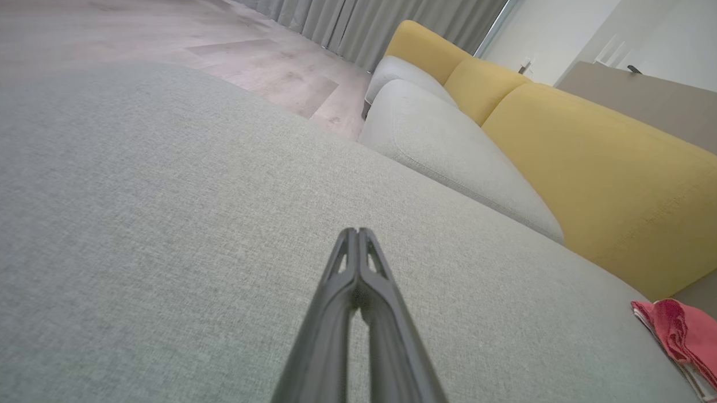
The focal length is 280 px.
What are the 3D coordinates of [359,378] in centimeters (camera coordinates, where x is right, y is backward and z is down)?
(0.1, -15.3, 10.0)

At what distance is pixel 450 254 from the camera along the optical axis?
0.925 feet

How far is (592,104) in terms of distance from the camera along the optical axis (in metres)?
1.010

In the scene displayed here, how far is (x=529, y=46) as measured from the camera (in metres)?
2.133

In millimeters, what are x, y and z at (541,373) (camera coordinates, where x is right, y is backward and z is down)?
(148, -215, 139)

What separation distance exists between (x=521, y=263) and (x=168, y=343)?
35.8 centimetres

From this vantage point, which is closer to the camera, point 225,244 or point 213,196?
point 225,244

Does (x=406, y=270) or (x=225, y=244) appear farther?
(x=406, y=270)

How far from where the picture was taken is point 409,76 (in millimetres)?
1783

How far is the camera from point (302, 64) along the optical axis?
2226 mm

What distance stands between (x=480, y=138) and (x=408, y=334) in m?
1.101

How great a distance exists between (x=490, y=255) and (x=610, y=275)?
0.404m

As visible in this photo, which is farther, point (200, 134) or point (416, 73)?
point (416, 73)

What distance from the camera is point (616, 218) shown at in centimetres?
67.6

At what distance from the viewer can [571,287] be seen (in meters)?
0.353

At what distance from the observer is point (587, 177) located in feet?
2.636

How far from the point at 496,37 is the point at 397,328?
11.589ft

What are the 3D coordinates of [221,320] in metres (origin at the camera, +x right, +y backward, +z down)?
(-0.074, -0.146, 0.064)

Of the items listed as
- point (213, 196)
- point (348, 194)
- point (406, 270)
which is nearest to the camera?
point (213, 196)

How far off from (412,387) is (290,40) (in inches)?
125.08

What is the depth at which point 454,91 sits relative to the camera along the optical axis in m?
2.226

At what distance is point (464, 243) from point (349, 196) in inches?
5.54

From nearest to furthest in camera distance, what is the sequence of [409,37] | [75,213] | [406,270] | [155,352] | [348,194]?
[155,352]
[75,213]
[406,270]
[348,194]
[409,37]
